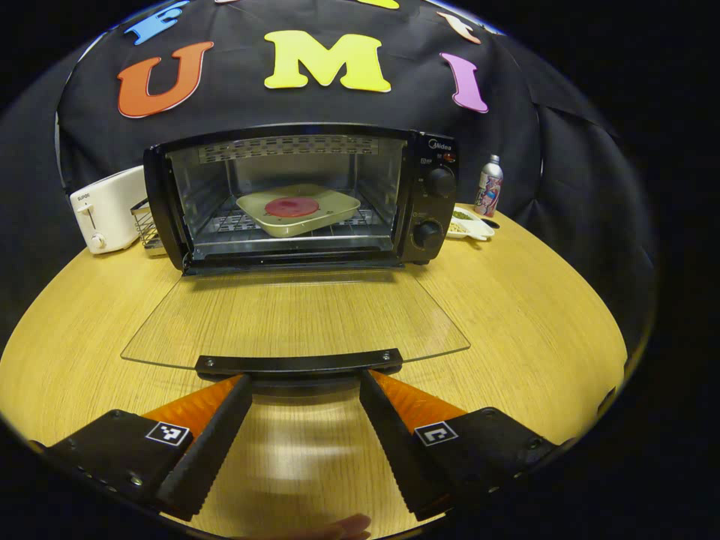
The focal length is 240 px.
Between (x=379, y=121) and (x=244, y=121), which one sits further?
(x=379, y=121)

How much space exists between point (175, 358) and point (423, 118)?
0.752 metres

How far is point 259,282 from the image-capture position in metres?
0.258

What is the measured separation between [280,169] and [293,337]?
35.8 centimetres

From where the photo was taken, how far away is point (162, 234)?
0.191m

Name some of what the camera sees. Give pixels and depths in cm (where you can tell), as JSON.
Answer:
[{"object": "black electric oven", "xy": [301, 196], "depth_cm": 32.5}, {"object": "white toaster", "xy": [106, 210]}, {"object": "black door handle", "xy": [298, 364], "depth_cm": 13.9}, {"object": "light wooden counter", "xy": [529, 315]}, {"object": "small dish", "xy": [469, 223], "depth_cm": 42.9}, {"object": "can", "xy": [490, 186], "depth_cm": 47.8}]

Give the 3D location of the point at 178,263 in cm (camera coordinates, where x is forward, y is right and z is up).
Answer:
(21.9, -20.7, 1.0)

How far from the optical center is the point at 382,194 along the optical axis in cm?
28.4

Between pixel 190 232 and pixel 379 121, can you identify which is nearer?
pixel 190 232

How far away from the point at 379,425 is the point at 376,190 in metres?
0.299

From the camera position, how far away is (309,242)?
264mm

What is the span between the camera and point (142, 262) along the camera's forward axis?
25.8 centimetres

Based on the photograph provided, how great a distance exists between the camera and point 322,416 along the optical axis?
142 mm

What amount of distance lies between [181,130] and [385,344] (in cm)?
65.3

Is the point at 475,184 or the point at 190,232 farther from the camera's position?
the point at 475,184

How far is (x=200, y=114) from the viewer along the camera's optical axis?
1.168ft

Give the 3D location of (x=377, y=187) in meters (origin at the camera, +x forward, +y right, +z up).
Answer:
(0.302, 0.027, 0.124)

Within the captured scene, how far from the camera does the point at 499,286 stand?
30.3 cm
